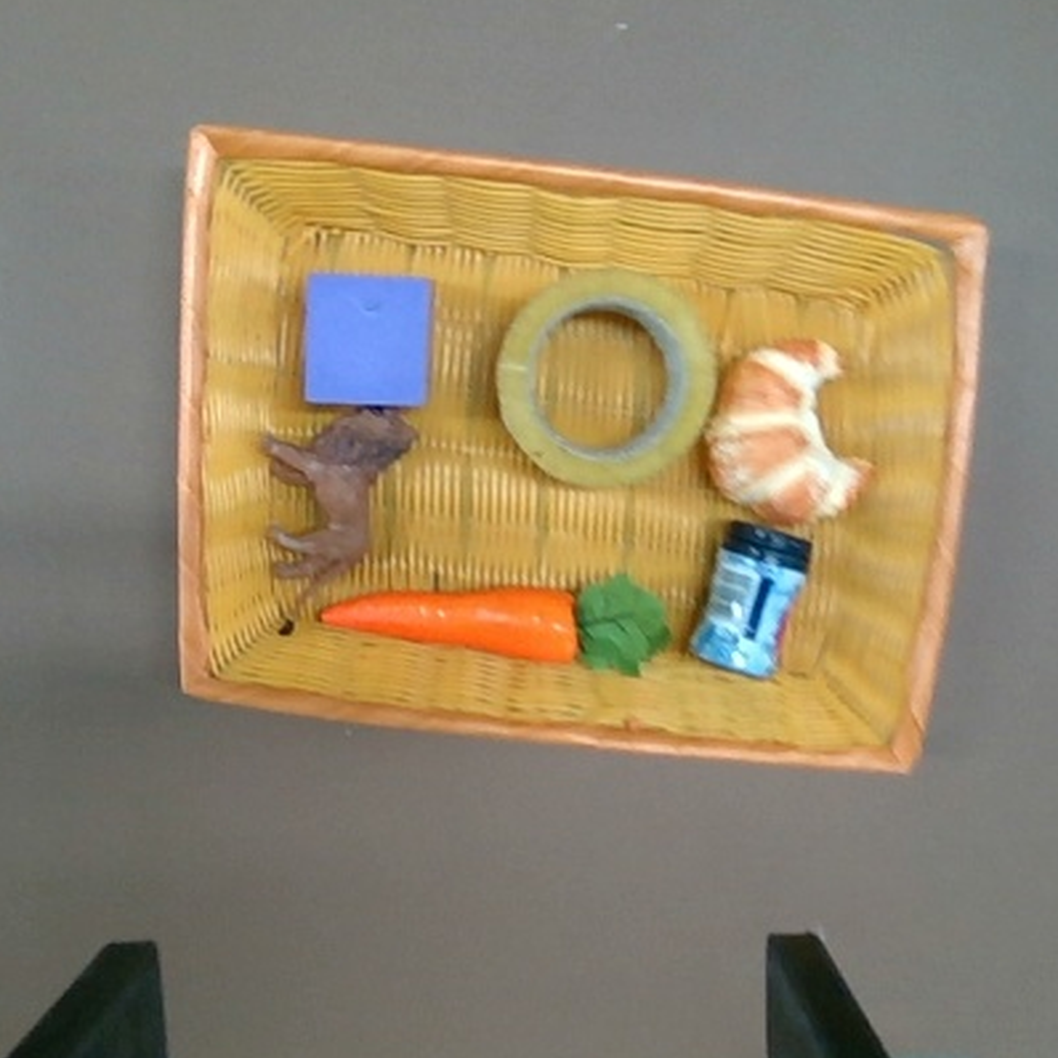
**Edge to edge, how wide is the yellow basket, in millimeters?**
394

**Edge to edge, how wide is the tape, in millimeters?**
113

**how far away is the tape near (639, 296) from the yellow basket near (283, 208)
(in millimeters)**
187

